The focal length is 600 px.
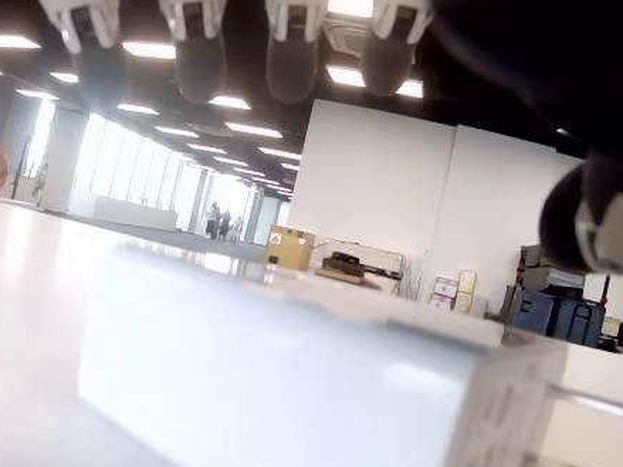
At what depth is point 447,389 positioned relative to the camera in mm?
56

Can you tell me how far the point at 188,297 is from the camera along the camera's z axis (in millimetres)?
77

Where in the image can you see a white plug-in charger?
(304, 427)

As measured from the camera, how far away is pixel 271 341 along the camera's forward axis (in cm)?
6.8

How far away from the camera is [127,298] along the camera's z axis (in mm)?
83

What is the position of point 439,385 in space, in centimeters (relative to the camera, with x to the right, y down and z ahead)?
(1.3, 1.5, 5.7)

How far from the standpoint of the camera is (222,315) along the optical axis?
73 millimetres

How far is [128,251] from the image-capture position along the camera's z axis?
0.086m

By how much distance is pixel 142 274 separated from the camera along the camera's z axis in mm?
82

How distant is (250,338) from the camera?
7.0cm
